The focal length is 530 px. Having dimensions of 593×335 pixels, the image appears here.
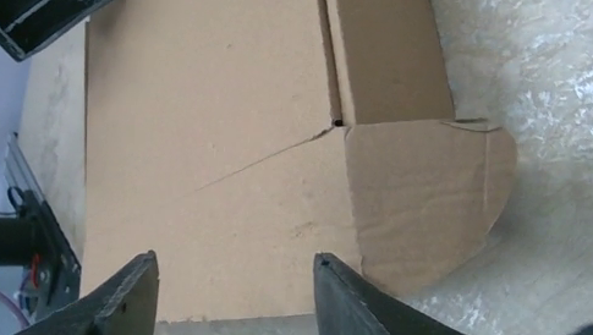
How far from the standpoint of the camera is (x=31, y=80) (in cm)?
80.5

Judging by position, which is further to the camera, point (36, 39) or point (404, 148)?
point (36, 39)

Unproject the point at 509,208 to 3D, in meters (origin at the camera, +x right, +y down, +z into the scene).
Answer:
(0.077, 0.015, 0.204)

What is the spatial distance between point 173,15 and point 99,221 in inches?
5.73

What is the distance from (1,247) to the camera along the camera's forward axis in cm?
62.2

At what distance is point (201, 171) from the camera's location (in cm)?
24.9

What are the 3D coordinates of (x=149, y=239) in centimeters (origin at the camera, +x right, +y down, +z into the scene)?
(-8.0, 3.9, 28.2)

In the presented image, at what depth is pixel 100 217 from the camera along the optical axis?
33.9cm

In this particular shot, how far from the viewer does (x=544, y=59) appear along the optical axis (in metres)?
0.20

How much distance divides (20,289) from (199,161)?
0.60 meters

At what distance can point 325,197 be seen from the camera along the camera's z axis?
18.4 cm

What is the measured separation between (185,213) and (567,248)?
0.16m

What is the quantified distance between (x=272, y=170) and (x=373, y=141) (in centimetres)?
4.6

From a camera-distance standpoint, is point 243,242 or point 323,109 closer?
point 323,109

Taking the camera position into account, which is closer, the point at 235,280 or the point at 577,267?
the point at 577,267

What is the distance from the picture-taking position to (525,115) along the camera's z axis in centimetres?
20.1

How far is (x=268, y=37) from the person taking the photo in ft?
0.72

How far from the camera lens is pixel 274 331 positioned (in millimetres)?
301

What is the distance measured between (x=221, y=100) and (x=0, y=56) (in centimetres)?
72.4

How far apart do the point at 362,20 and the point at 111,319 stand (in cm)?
14.8

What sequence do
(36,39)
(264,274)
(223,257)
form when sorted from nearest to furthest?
1. (264,274)
2. (223,257)
3. (36,39)

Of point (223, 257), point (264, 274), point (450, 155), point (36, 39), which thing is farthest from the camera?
point (36, 39)

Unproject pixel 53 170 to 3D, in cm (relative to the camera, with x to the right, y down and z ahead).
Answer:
(-31.6, 0.4, 66.1)
